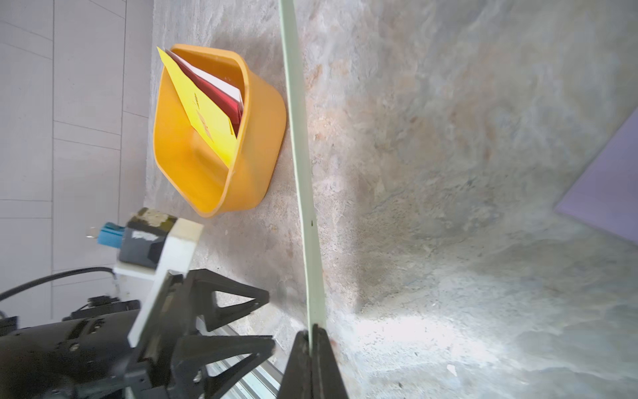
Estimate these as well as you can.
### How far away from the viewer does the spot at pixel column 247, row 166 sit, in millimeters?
About 237 millimeters.

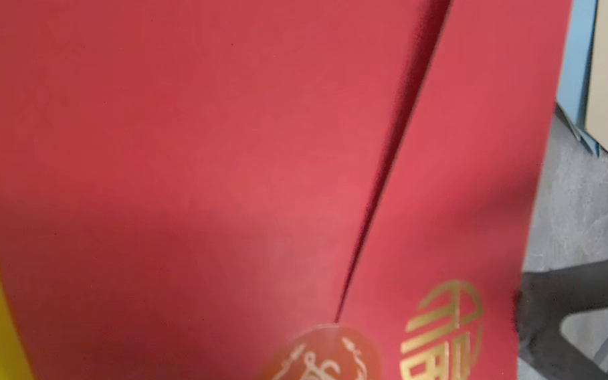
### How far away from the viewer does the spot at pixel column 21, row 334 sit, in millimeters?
About 76 millimeters.

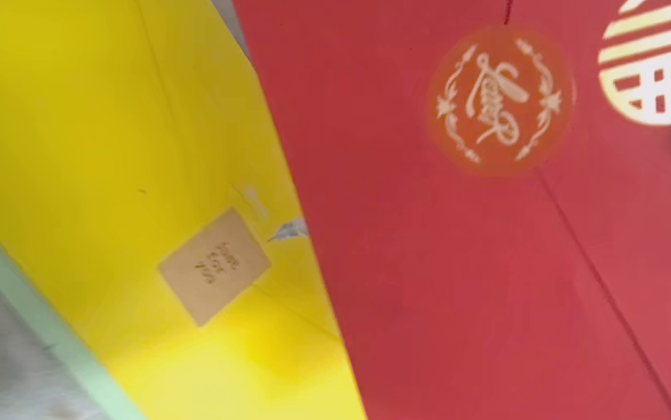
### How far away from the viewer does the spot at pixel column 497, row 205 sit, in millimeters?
About 123 millimeters.

